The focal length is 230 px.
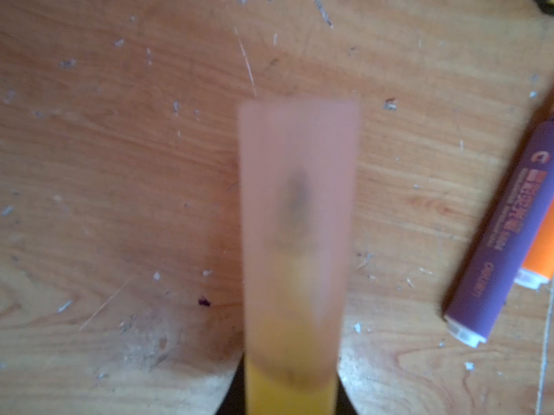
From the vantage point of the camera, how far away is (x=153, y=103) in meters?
0.09

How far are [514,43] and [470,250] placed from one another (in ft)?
0.30

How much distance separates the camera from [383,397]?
0.11m

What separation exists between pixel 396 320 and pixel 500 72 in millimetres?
117

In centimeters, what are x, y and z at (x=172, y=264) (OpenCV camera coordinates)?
(-4.1, 2.1, 9.2)

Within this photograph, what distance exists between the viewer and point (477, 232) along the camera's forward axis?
11.0cm

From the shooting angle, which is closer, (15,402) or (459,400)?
(15,402)

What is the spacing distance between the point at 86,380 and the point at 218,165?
0.09 metres

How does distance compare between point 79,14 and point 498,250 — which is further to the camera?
point 498,250

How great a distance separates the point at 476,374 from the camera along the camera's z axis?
0.12 metres

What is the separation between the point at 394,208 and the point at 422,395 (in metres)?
0.09

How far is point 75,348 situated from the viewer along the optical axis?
0.09 metres

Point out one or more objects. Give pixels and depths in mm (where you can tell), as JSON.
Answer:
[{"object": "frosted cap", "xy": [297, 180]}, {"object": "yellow pen", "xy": [289, 393], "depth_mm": 67}]

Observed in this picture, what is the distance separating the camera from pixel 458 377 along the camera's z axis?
4.59 inches

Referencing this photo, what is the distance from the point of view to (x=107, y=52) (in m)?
0.08

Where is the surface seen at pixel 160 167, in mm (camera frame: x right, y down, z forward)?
(-44, -14, 88)

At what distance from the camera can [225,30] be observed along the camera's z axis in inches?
3.40
